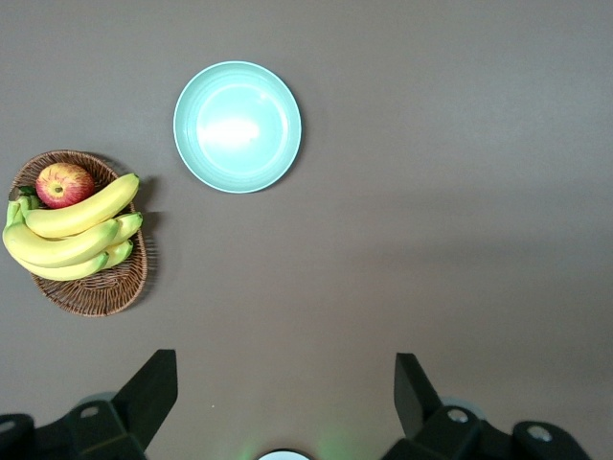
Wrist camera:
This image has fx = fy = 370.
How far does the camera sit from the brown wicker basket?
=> Judging by eye, the brown wicker basket is 0.644 m from the camera.
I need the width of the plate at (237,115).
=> The span of the plate at (237,115) from edge to edge is 0.199 m.
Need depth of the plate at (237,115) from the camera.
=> The distance between the camera and the plate at (237,115) comes out to 0.587 m.
